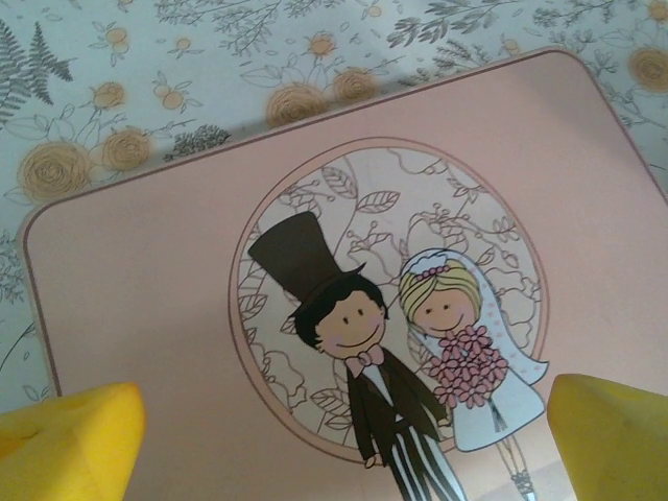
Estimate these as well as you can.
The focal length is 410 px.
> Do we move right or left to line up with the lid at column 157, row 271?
left
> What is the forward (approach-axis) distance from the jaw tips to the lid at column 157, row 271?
approx. 5.5 centimetres
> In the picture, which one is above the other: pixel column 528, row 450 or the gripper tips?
the gripper tips
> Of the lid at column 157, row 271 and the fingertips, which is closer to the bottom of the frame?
the fingertips
